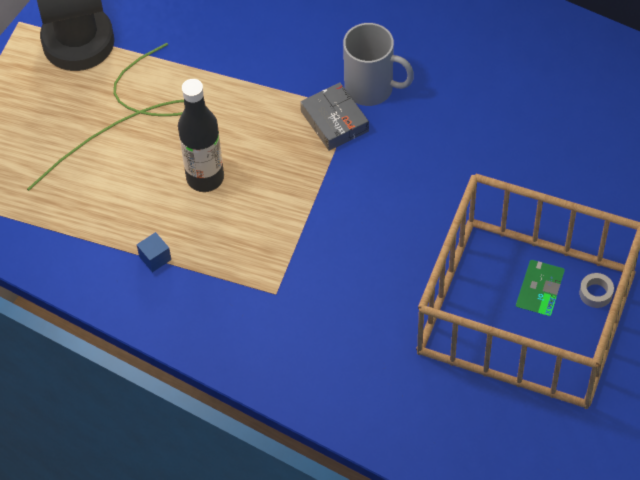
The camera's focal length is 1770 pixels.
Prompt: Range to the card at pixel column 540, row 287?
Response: 264 cm

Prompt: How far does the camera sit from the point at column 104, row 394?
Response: 239 cm

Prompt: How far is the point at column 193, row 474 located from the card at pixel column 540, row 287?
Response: 59 cm

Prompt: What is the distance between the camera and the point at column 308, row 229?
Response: 271 cm

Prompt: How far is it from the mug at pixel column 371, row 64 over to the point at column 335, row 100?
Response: 10 cm

